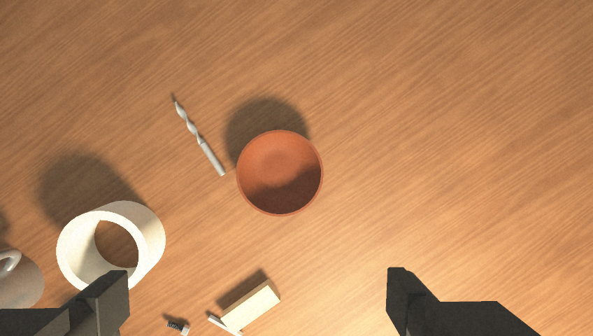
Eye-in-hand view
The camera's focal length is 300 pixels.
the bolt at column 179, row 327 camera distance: 0.374 m
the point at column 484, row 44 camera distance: 0.359 m
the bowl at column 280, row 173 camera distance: 0.361 m
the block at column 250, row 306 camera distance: 0.367 m
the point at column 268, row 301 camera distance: 0.367 m
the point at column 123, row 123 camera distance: 0.350 m
